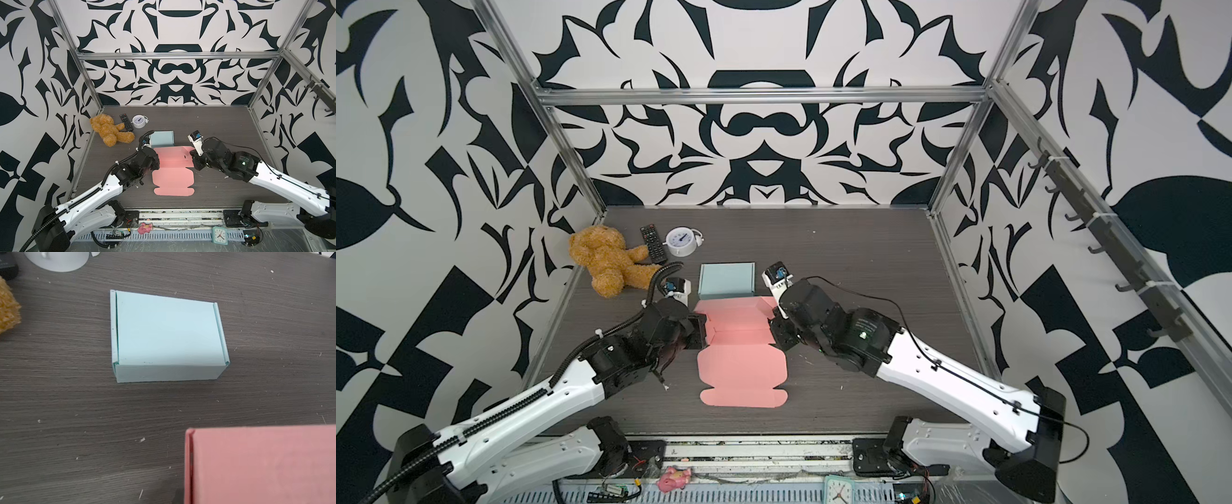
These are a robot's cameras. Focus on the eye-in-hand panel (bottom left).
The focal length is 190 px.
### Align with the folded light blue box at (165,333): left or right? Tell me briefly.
Left, no doubt.

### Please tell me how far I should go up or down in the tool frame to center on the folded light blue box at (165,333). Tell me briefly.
1.6 inches up relative to the gripper axis.

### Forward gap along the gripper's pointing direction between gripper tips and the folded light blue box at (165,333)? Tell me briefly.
Around 7.7 inches to go.

